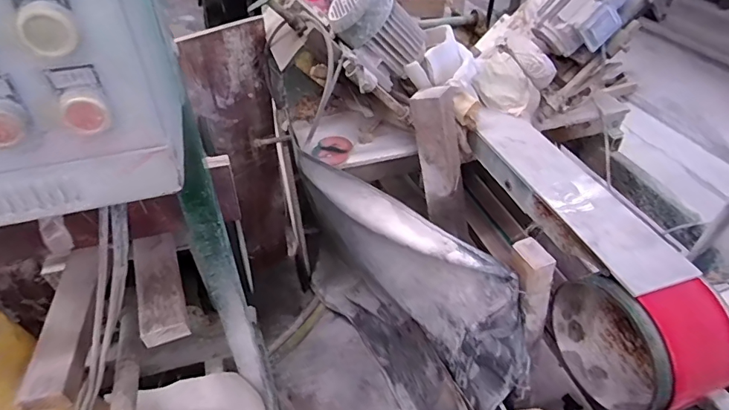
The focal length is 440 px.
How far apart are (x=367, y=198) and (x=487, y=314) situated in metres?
0.38

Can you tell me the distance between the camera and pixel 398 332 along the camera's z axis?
4.518ft

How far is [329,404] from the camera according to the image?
4.438 ft

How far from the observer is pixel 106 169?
1.124ft

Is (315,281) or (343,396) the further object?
(315,281)

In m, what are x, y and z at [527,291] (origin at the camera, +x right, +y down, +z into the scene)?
(0.316, 0.168, 0.858)

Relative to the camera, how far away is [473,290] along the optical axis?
1.01m

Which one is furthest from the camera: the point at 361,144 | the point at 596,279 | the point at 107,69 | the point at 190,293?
the point at 361,144

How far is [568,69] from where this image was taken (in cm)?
130.4

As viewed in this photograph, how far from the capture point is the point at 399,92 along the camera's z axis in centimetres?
118.0

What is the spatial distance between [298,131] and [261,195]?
1.155ft

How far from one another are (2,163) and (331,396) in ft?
4.03

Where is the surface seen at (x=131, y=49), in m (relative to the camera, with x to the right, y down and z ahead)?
(-0.157, -0.105, 0.299)

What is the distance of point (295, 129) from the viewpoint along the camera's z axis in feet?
4.13

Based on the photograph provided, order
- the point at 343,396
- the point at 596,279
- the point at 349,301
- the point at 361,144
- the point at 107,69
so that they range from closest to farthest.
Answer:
the point at 107,69
the point at 596,279
the point at 361,144
the point at 343,396
the point at 349,301

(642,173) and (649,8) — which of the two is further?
(642,173)

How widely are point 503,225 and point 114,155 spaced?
1.16m

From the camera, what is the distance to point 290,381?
1.37 meters

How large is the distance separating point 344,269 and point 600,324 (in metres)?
0.83

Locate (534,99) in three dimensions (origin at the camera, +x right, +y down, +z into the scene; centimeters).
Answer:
(47.0, -29.1, 122.4)

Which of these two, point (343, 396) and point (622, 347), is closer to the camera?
point (622, 347)

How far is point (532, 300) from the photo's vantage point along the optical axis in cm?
85.8

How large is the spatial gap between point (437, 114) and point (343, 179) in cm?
27.3
